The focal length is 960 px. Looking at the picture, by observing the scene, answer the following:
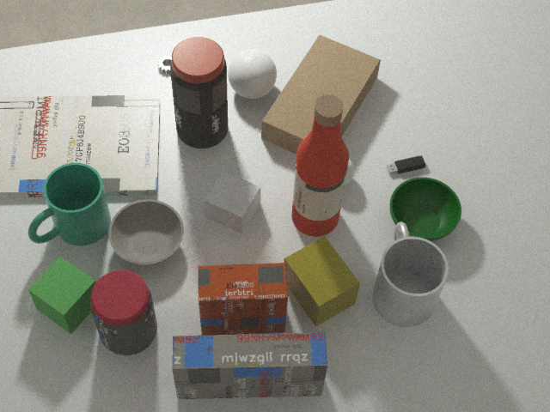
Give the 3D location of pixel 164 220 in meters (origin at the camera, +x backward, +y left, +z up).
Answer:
(-1.192, 0.138, -0.018)

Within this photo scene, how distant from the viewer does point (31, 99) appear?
128.3 centimetres

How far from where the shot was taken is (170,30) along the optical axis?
1366mm

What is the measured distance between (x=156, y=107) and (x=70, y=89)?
12.7 centimetres

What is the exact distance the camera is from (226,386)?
41.51 inches

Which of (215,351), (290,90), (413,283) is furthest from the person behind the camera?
(290,90)

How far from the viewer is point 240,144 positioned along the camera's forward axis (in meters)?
1.267

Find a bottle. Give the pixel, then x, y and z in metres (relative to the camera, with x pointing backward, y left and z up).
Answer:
(320, 171), at (-1.075, -0.052, 0.039)

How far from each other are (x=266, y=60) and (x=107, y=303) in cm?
41.2

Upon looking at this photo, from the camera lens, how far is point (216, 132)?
1236mm

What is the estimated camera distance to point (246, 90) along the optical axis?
4.155ft

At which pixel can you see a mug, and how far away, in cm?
(412, 275), 116.9 cm

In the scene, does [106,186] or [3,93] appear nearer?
[106,186]

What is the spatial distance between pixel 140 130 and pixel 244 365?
0.395m

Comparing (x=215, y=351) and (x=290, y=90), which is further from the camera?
(x=290, y=90)

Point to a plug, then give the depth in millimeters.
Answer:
[406, 165], 1246 millimeters

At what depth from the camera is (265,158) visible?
1257 mm

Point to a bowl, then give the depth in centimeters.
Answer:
(146, 232), 119.0 centimeters

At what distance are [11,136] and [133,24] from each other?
1.141 metres

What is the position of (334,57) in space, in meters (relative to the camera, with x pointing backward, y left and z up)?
(-1.296, -0.081, 0.200)

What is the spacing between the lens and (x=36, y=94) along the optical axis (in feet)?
4.267
